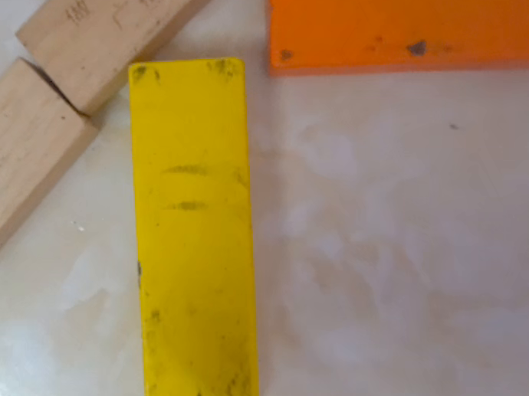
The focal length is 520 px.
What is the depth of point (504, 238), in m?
0.143
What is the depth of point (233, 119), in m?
0.130
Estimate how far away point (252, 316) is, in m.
0.131
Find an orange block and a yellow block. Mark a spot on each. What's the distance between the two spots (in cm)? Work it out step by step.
Orange block: at (507, 1), depth ≈ 12.7 cm
Yellow block: at (190, 131), depth ≈ 13.0 cm
Difference across the image ≈ 8.3 cm
Depth difference = 13.0 − 12.7 = 0.3 cm
Distance = √(difference across the image² + depth difference²) = √(8.3² + 0.3²) = 8.3 cm
